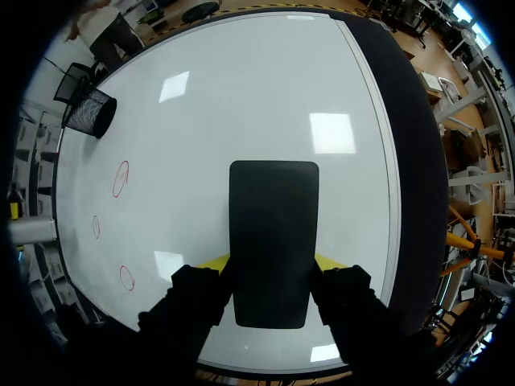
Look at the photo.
The real width of the eraser is roughly 4.7 cm.
The actual distance between the eraser at pixel (273, 242) and the red circles at pixel (121, 179) is close to 22.9 cm.
The picture puts the red circles at a depth of 17.3 cm.
From the lens, the eraser is about 8.8 cm away.
